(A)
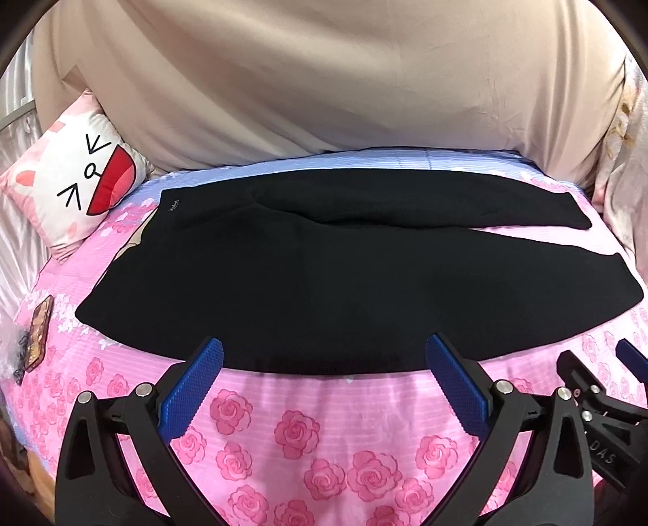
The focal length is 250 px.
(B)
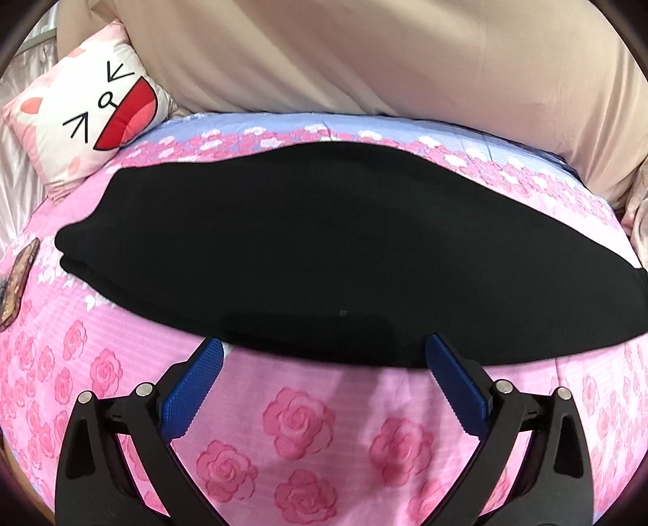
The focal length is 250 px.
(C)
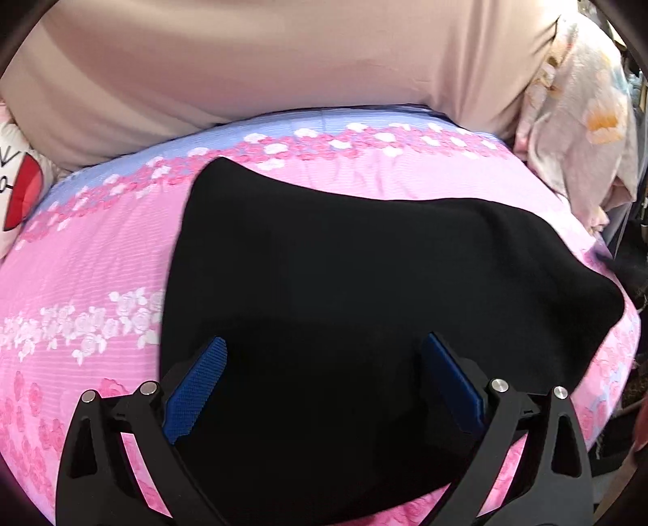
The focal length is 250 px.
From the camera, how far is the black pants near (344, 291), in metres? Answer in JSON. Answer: {"result_m": 0.140}
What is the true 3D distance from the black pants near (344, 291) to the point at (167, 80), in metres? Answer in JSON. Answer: {"result_m": 0.444}
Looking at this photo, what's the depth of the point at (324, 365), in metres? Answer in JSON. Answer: {"result_m": 0.119}
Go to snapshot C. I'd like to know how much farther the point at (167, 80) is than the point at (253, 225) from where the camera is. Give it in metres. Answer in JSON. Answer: {"result_m": 0.113}
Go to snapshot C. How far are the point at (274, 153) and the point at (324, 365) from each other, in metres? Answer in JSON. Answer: {"result_m": 0.327}
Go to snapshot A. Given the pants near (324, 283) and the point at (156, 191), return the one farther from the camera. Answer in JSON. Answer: {"result": "point at (156, 191)"}
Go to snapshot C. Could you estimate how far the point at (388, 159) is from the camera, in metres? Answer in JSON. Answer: {"result_m": 0.350}
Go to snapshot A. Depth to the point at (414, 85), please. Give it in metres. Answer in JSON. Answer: {"result_m": 0.313}
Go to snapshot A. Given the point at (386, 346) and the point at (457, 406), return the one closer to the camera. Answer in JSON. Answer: {"result": "point at (457, 406)"}
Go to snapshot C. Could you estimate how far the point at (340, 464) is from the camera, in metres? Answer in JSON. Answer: {"result_m": 0.090}
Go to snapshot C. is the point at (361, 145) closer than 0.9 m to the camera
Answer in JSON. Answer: {"result": true}
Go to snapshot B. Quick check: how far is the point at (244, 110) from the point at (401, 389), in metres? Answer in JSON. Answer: {"result_m": 0.549}
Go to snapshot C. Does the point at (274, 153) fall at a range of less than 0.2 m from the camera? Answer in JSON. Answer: {"result": false}
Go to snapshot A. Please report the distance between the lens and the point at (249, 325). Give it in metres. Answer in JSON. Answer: {"result_m": 0.219}
